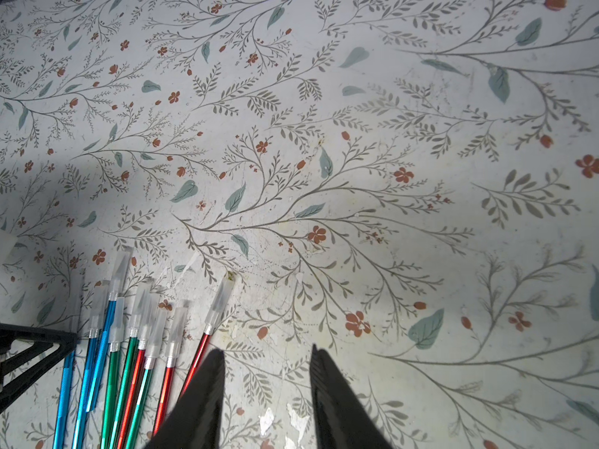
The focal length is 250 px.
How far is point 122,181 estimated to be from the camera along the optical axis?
0.916ft

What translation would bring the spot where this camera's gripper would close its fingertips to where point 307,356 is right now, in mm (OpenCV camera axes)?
(16, 52, 115)

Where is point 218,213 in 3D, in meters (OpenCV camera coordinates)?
(-0.085, -0.010, 0.252)

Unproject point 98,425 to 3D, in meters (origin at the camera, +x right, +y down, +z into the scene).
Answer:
(-0.191, 0.178, 0.220)

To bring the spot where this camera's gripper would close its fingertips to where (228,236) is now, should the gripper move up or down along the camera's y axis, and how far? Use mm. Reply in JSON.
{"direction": "up", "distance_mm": 38}

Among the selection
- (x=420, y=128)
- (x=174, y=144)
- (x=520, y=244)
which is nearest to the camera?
(x=520, y=244)

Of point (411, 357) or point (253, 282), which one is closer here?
point (411, 357)

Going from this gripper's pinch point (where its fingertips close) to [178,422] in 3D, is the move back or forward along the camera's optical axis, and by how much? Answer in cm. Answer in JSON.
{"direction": "back", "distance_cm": 3.6}

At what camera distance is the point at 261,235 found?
24.1 cm

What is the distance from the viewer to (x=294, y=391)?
0.206 meters

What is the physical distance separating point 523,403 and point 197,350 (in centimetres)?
24.1

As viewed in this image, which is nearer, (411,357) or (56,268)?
(411,357)

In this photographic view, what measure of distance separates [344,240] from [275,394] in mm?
132

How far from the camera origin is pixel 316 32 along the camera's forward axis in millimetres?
289

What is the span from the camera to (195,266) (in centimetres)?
24.2

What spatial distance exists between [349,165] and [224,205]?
130 millimetres

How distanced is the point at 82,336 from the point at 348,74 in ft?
1.248

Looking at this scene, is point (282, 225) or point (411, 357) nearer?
point (411, 357)

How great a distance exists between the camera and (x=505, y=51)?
0.821ft

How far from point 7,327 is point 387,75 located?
396mm

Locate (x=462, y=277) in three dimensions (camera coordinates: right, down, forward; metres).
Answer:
(0.123, 0.037, 0.211)

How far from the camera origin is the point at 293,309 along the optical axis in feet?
0.724

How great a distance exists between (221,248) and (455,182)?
0.215 metres

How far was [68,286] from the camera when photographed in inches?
10.10

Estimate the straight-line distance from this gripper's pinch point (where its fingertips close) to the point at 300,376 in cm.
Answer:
13.0

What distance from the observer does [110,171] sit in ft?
0.938

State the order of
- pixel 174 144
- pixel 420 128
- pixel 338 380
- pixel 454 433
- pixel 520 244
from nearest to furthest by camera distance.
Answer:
pixel 338 380 → pixel 454 433 → pixel 520 244 → pixel 420 128 → pixel 174 144
